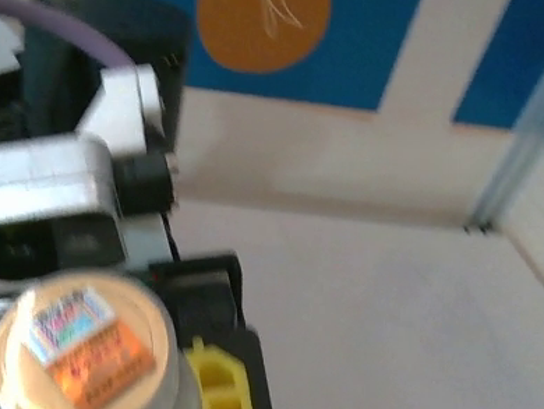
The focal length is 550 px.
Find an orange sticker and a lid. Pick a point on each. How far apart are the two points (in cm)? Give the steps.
Orange sticker: pixel (108, 362), depth ≈ 10.8 cm
Lid: pixel (24, 383), depth ≈ 10.6 cm
Difference in the image plane ≈ 1.6 cm
Depth difference = 10.8 − 10.6 = 0.2 cm
Straight-line distance = √(difference in the image plane² + depth difference²) = √(1.6² + 0.2²) = 1.6 cm
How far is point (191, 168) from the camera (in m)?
0.794
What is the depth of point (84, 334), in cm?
11.1
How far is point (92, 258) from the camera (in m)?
0.164
